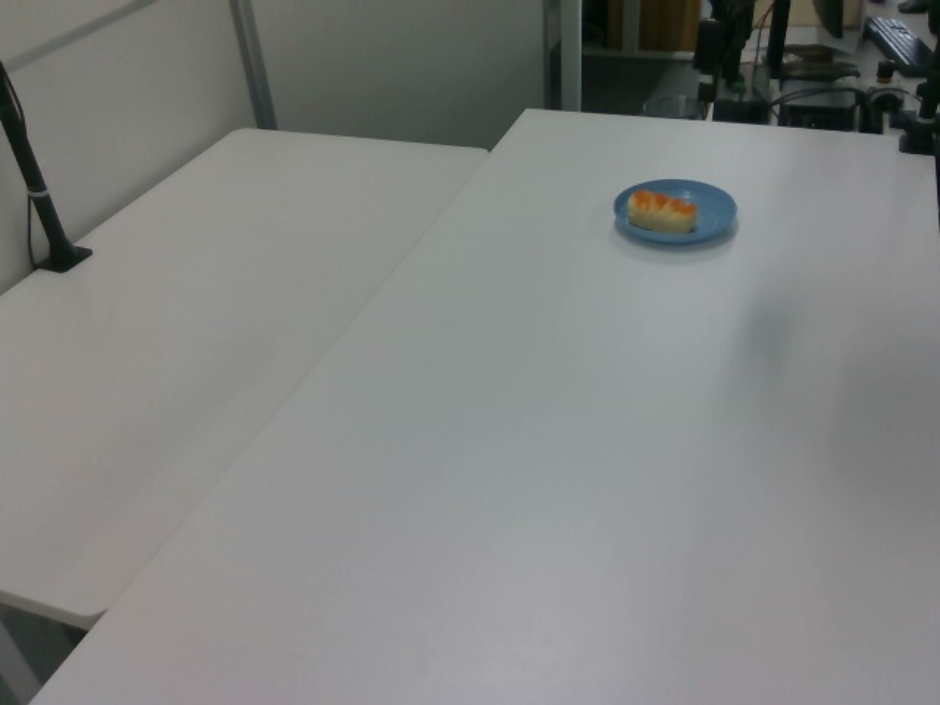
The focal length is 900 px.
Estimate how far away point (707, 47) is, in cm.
106.2
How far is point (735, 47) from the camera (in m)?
1.16
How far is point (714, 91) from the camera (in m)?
1.11
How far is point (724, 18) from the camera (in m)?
1.06
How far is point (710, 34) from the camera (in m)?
1.05
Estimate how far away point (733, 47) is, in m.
1.16
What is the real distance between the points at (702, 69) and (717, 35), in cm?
4.2
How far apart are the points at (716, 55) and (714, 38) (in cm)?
1.9
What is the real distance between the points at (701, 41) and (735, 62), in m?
0.13
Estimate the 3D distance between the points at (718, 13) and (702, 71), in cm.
6.7
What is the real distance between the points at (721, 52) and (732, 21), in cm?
3.9
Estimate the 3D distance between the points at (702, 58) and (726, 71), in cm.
10.4
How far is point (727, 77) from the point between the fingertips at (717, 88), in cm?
4.4
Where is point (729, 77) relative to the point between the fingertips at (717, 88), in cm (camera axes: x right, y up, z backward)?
2.3, 2.4, -2.9
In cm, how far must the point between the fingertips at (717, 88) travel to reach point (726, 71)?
4.5
